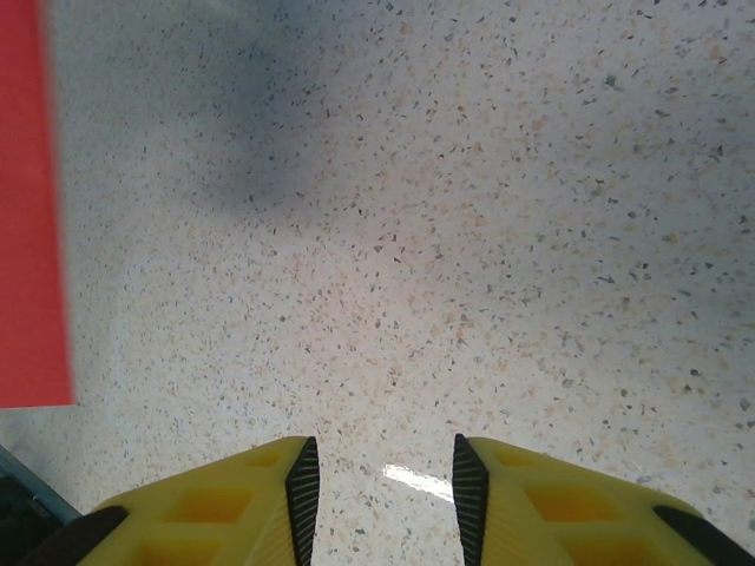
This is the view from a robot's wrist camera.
[request] Follow the gripper's pointing line: does it get within 4.7 cm of the red paper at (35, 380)? Format: JSON
[reply] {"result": false}
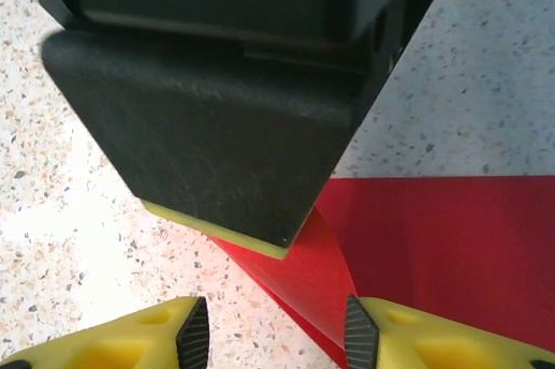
[request] Follow the gripper's pointing line: does it get within 5 cm of the red paper at (507, 256)? Format: JSON
[reply] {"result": false}
